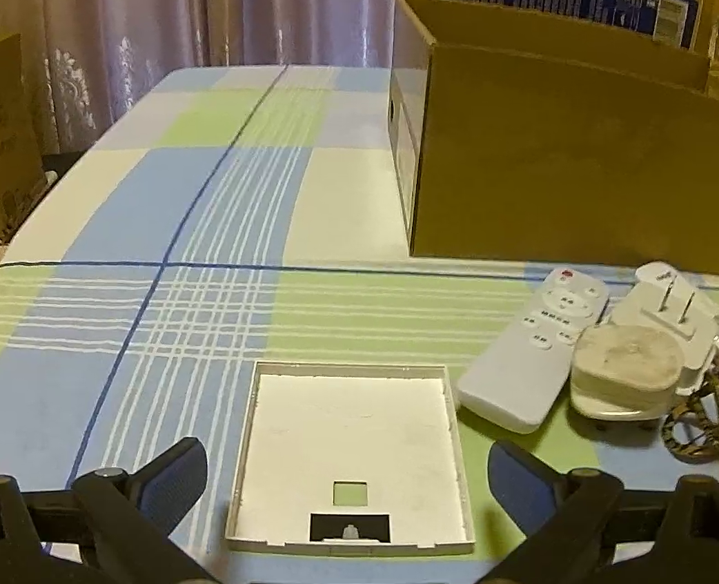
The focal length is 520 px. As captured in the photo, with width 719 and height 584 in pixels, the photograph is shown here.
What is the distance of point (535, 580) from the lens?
0.061 metres

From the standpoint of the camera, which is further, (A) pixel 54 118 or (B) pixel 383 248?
(A) pixel 54 118

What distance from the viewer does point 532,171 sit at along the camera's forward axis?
0.885ft

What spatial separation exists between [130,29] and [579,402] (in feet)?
5.163

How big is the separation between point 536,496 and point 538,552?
0.040 m

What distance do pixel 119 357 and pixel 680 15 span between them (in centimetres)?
57.4

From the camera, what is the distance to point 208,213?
34.2 centimetres

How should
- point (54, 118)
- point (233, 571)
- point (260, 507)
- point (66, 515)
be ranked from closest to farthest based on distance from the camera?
point (66, 515) → point (233, 571) → point (260, 507) → point (54, 118)

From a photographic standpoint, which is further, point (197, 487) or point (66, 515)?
point (197, 487)

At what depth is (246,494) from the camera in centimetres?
18.0

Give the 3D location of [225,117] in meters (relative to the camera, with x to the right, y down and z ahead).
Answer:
(-0.133, -0.178, 0.488)

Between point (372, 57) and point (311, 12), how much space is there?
0.729ft

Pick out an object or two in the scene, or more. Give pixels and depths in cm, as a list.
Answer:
- plug adapter [665, 310]: 23.5 cm
- open cardboard box [603, 179]: 27.1 cm
- flat white cover plate [351, 435]: 20.5 cm
- white remote [534, 359]: 22.0 cm
- round white plug [627, 366]: 19.3 cm

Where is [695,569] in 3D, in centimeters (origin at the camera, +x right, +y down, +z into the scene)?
(4.9, 3.9, 5.4)

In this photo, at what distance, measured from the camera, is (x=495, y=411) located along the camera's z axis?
19.6 cm

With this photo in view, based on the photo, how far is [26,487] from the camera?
0.557 feet

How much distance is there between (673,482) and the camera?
0.187 metres

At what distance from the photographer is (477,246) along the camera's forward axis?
1.000 feet
